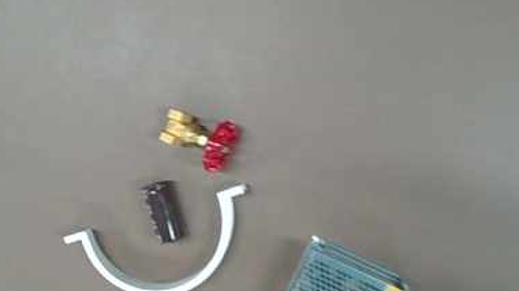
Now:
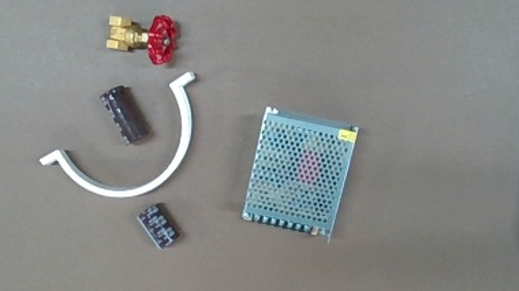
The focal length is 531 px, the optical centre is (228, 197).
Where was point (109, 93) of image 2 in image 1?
[153, 188]
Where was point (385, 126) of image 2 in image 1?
[436, 284]
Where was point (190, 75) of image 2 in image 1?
[241, 188]
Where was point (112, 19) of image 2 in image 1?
[172, 113]
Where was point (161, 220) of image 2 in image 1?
out of view
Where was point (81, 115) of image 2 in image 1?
[117, 198]
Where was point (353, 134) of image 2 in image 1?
out of view
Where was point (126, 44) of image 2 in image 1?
[181, 141]
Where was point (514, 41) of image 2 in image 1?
out of view
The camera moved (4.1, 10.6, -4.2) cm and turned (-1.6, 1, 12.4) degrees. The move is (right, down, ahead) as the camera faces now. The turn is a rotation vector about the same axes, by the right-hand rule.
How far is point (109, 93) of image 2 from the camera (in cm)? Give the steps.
In image 1: (153, 188)
Lens distortion: small
Without the rotation = (153, 188) rotated by (1.6, -1, -12.4) degrees = (142, 191)
Disparity in y = 191 − 93 = 98 px
Pixels from centre = 191 − 197 = -6 px
Depth = (focal length × move down − pixels from centre × move ahead) ÷ disparity = (531 × 10.6 − (-6) × (-4.2)) ÷ 98 = (5628.6 − 25.2) ÷ 98 = 5603.4 ÷ 98 = 57.2 cm
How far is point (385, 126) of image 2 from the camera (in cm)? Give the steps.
In image 1: (436, 284)
Lens distortion: small
Without the rotation = (436, 284) rotated by (1.6, -1, -12.4) degrees = (437, 223)
Disparity in y = 223 − 126 = 97 px
Pixels from centre = 223 − 197 = 26 px
Depth = (focal length × move down − pixels from centre × move ahead) ÷ disparity = (531 × 10.6 − 26 × (-4.2)) ÷ 97 = (5628.6 − (-109.2)) ÷ 97 = 5737.8 ÷ 97 = 59.2 cm
